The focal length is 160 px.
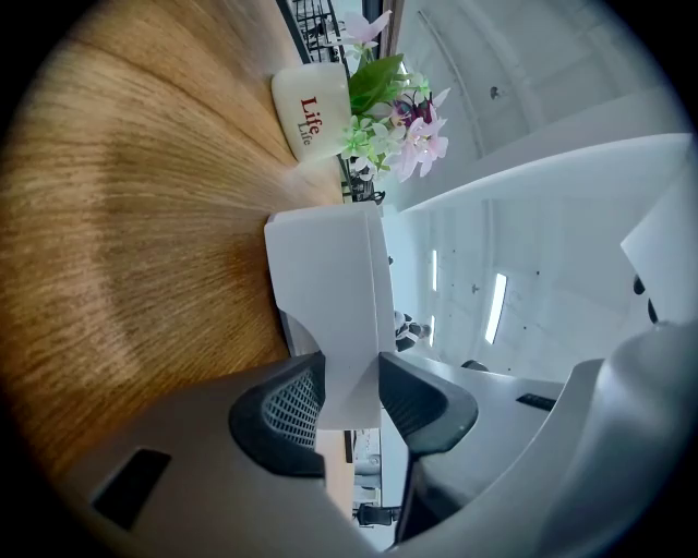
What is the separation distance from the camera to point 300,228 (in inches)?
3.82

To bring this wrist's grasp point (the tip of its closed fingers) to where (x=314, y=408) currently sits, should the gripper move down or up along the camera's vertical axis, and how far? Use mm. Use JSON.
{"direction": "down", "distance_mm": 27}

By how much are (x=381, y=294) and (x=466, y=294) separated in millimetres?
4751

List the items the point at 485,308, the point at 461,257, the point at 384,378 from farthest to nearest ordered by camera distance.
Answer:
the point at 461,257
the point at 485,308
the point at 384,378

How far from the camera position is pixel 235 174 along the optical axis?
7.7 cm

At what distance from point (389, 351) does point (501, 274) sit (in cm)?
384.6

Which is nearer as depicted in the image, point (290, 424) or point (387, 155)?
point (290, 424)

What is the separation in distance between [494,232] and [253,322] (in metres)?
4.041

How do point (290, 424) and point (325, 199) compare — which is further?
point (325, 199)

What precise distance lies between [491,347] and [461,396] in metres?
4.451

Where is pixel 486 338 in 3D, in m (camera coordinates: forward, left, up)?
(2.995, -3.116, -1.440)

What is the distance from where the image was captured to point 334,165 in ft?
1.845

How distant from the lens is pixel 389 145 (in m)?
0.113

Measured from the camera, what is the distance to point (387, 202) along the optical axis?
4.995 metres

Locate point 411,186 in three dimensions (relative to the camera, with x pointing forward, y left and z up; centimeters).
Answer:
(488.0, -202.2, 294.0)

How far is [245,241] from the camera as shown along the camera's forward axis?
0.090 metres

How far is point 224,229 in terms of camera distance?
2.83 inches

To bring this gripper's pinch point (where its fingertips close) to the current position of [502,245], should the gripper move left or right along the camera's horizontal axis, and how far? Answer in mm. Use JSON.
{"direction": "right", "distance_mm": 2952}

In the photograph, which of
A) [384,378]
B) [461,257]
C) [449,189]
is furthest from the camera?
[461,257]

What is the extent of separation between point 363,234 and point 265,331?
0.293ft

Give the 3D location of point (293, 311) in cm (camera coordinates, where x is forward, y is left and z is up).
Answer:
(10.0, 3.6, -2.3)

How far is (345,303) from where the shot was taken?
0.317 ft

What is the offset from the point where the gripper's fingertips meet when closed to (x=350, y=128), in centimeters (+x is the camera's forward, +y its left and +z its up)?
(1.7, 0.8, 19.6)

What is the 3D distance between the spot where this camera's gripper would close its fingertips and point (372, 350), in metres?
0.016

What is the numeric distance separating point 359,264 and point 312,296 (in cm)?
3.5

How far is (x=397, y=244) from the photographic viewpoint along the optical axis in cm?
506.8
